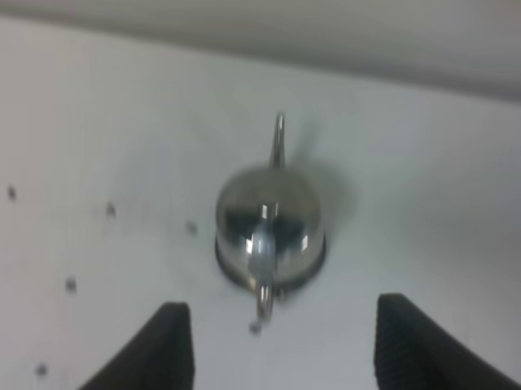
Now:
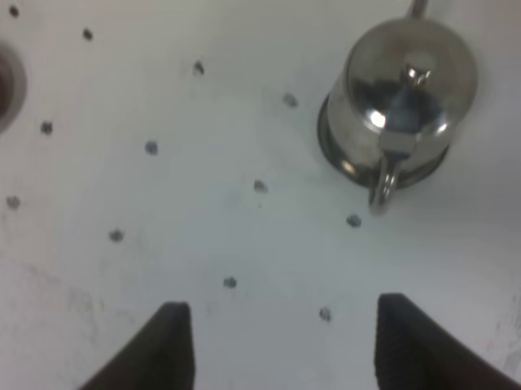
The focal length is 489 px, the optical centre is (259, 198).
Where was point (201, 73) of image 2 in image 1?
[113, 213]
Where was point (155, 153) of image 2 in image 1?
[73, 289]
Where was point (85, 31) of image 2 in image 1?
[10, 190]
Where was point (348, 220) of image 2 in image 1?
[251, 327]
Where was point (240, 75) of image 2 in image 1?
[147, 211]
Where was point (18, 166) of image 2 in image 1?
out of view
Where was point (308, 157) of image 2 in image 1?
[211, 275]
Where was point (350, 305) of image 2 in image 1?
out of view
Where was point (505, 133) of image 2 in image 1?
[371, 234]
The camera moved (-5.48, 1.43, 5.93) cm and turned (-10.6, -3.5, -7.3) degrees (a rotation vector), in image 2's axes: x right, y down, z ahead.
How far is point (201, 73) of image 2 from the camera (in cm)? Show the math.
Same point in image 1: (113, 213)
Lens distortion: small
Corrected for the turn = (113, 213) rotated by (10.6, 3.5, 7.3) degrees = (148, 106)
Parallax in x = 148 - 201 = -53 px
Pixels from centre = 148 - 259 = -111 px
Depth = (focal length * move right - pixels from centre * move ahead) / parallax = (489 * (-5.48) - (-111) * 5.93) / (-53) = (-2679.72 - (-658.23)) / (-53) = -2021.49 / (-53) = 38.1 cm
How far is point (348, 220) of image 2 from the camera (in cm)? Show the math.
Same point in image 1: (251, 327)
Lens distortion: small
Corrected for the turn = (251, 327) rotated by (10.6, 3.5, 7.3) degrees = (270, 234)
Parallax in x = 270 - 348 = -78 px
Pixels from centre = 270 - 259 = 11 px
Depth = (focal length * move right - pixels from centre * move ahead) / parallax = (489 * (-5.48) - 11 * 5.93) / (-78) = (-2679.72 - 65.23) / (-78) = -2744.95 / (-78) = 35.2 cm
